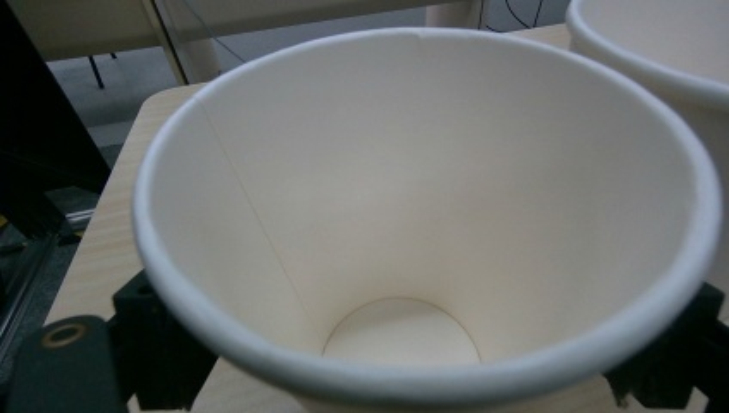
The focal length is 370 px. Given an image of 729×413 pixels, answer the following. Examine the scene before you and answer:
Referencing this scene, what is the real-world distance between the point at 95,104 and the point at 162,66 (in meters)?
0.440

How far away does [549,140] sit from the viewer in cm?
9.1

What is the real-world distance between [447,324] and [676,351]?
97mm

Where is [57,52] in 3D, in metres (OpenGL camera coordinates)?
(-1.127, 0.567, -1.359)

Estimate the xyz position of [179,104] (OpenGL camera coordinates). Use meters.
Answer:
(-0.156, 0.087, -0.313)

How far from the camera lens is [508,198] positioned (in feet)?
0.348

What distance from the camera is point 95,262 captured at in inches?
7.45

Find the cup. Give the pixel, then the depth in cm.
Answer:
(430, 198), 12.8 cm

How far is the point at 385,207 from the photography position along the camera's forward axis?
0.435 ft

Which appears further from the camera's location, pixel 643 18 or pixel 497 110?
pixel 643 18

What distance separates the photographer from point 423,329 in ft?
0.505

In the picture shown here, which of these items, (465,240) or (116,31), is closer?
(465,240)

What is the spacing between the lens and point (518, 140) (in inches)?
3.84

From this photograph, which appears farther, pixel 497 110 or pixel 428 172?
pixel 428 172

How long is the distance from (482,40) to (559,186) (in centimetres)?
4.1

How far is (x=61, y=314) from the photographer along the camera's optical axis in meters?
0.168

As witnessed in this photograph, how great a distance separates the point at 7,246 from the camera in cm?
105.0

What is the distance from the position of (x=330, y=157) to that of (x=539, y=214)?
61 mm
